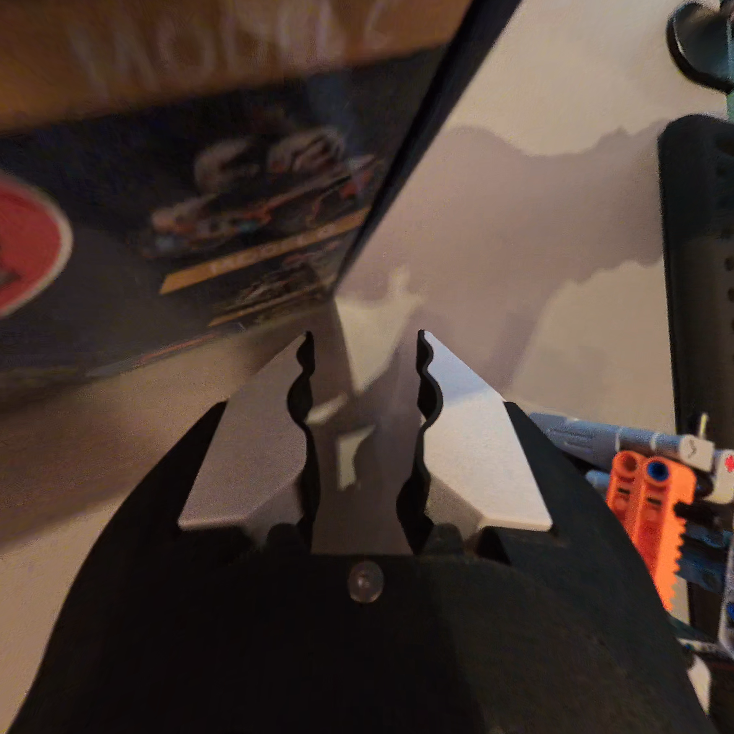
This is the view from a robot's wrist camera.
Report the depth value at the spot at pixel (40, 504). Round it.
5 inches
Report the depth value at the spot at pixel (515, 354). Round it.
7 inches
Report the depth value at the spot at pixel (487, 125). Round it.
7 inches
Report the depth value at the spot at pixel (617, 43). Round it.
9 inches
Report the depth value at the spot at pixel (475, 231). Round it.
7 inches
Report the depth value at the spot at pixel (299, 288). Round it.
5 inches
